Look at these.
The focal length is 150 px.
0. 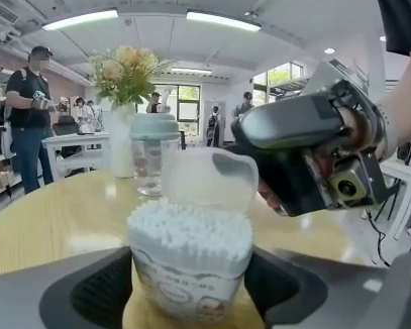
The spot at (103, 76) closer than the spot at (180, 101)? Yes.
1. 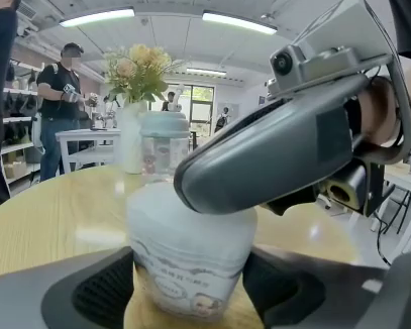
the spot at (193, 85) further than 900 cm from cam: No.
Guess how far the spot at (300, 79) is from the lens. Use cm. 9.2
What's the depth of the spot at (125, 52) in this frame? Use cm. 24.2
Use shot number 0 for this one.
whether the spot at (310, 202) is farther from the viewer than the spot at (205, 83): No.
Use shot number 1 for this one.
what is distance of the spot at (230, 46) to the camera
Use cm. 331.7
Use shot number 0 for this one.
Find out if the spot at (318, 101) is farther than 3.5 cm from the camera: Yes.
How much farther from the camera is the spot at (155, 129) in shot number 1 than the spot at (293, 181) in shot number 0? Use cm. 12.5
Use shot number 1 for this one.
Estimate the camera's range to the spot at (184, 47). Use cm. 343.6
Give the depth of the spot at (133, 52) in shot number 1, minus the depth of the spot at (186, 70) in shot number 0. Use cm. -420.2
